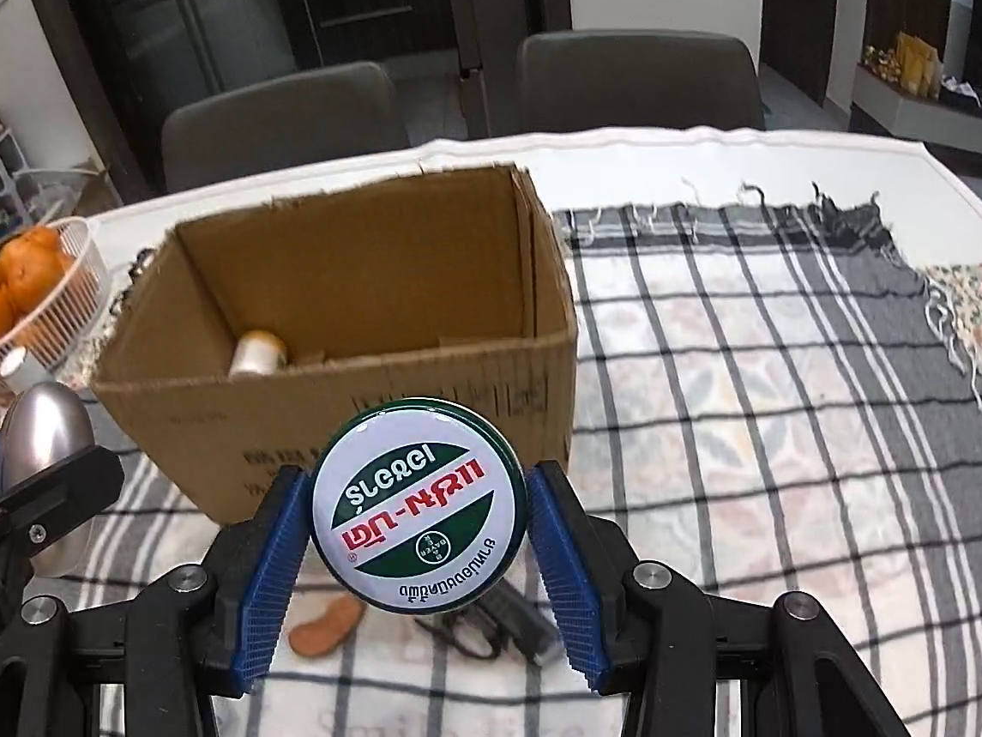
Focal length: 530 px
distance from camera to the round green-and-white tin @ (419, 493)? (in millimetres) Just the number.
107
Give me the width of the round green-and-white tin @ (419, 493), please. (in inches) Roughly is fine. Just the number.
2
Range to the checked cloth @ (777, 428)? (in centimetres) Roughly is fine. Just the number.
30
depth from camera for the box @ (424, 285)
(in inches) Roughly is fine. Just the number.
14
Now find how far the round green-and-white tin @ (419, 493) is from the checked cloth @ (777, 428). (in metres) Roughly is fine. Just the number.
0.32
